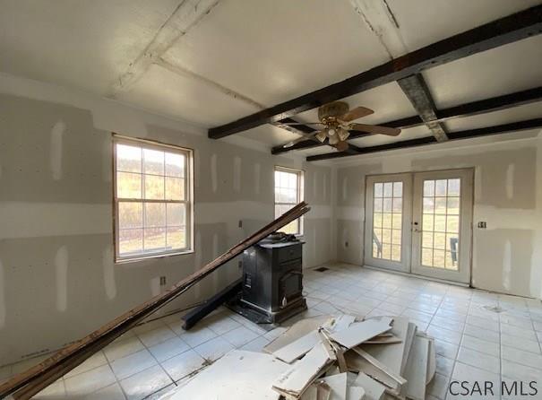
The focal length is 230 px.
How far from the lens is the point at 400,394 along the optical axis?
5.60 ft

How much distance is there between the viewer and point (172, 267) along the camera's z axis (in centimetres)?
304

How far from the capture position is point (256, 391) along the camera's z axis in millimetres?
1605

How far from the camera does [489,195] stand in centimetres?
402

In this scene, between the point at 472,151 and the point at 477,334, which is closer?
the point at 477,334

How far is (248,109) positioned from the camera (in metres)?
2.70

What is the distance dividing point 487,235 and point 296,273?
3.51m

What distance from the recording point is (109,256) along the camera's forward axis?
8.38 feet

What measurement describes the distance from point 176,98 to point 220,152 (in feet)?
3.94

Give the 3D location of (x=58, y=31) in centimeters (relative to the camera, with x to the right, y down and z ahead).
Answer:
(-135, -107, 148)

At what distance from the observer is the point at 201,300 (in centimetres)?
335

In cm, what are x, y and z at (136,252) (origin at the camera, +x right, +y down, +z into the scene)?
(-164, 64, 283)

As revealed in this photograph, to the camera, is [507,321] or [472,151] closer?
[507,321]

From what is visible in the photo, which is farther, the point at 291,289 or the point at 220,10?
the point at 291,289

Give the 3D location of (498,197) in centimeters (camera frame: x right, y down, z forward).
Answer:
(385, -4, 394)

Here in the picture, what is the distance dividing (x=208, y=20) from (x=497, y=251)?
208 inches

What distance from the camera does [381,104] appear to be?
8.31 feet

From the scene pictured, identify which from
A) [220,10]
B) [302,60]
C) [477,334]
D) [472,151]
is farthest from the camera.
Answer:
[472,151]

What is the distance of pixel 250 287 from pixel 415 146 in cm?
351

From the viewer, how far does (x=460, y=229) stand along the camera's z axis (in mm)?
4254

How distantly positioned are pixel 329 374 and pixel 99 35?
2.94m

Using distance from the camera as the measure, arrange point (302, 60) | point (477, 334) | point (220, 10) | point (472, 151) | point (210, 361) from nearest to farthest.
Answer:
point (220, 10), point (302, 60), point (210, 361), point (477, 334), point (472, 151)

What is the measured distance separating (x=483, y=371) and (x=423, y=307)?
1.34 metres
